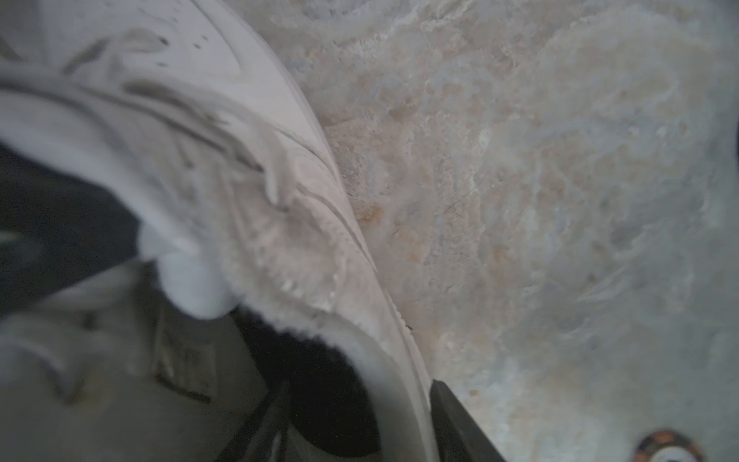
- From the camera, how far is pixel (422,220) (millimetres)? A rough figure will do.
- 159mm
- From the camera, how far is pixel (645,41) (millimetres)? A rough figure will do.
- 158mm
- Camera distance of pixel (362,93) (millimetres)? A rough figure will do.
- 162mm
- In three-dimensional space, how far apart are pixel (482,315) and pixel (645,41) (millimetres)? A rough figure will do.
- 183mm
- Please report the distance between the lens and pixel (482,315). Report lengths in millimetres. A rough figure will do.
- 157mm
